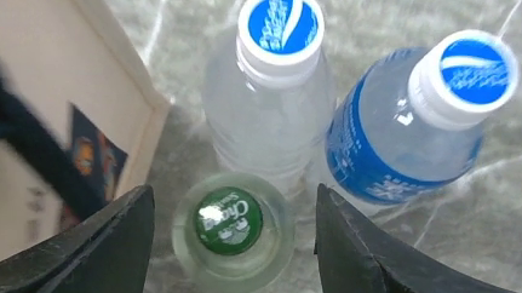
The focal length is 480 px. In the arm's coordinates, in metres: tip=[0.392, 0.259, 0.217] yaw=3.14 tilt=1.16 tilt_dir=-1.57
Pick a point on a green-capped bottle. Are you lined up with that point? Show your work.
Green-capped bottle: pixel (233, 224)
Going straight down, the gripper lands at: (238, 214)
Gap right in the picture ≈ -0.002 m
Gap up in the picture ≈ -0.004 m
Picture right, in the arm's axes = (cos(yaw), sin(yaw)) = (cos(3.14), sin(3.14)) = (-1.000, 0.002)
Picture up, in the arm's axes = (-sin(yaw), cos(yaw)) = (-0.002, -1.000)
Move = gap right · picture right + gap up · picture up = -0.002 · (-1.000, 0.002) + (-0.004) · (-0.002, -1.000) = (0.002, 0.004) m
Target = tip + move = (0.392, 0.259) + (0.002, 0.004) = (0.394, 0.263) m
Length of the move = √(0.002² + 0.004²) = 0.004 m
Lined up (within 0.02 m)? 0.004 < 0.02, so yes
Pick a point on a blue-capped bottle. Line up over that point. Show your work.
Blue-capped bottle: pixel (268, 88)
Going straight down, the gripper lands at: (238, 214)
Gap right in the picture ≈ 0.012 m
Gap up in the picture ≈ 0.045 m
Picture right, in the arm's axes = (cos(yaw), sin(yaw)) = (cos(3.14), sin(3.14)) = (-1.000, 0.002)
Picture up, in the arm's axes = (-sin(yaw), cos(yaw)) = (-0.002, -1.000)
Move = gap right · picture right + gap up · picture up = 0.012 · (-1.000, 0.002) + 0.045 · (-0.002, -1.000) = (-0.012, -0.045) m
Target = tip + move = (0.392, 0.259) + (-0.012, -0.045) = (0.380, 0.214) m
Length of the move = √((-0.012)² + (-0.045)²) = 0.047 m
Already lined up (within 0.02 m)? 0.047 ≥ 0.02, so no
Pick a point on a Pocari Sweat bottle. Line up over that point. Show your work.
Pocari Sweat bottle: pixel (405, 131)
Going straight down, the gripper lands at: (238, 214)
Gap right in the picture ≈ 0.067 m
Gap up in the picture ≈ 0.033 m
Picture right, in the arm's axes = (cos(yaw), sin(yaw)) = (cos(3.14), sin(3.14)) = (-1.000, 0.002)
Picture up, in the arm's axes = (-sin(yaw), cos(yaw)) = (-0.002, -1.000)
Move = gap right · picture right + gap up · picture up = 0.067 · (-1.000, 0.002) + 0.033 · (-0.002, -1.000) = (-0.067, -0.033) m
Target = tip + move = (0.392, 0.259) + (-0.067, -0.033) = (0.325, 0.226) m
Length of the move = √((-0.067)² + (-0.033)²) = 0.075 m
Already lined up (within 0.02 m)? 0.075 ≥ 0.02, so no
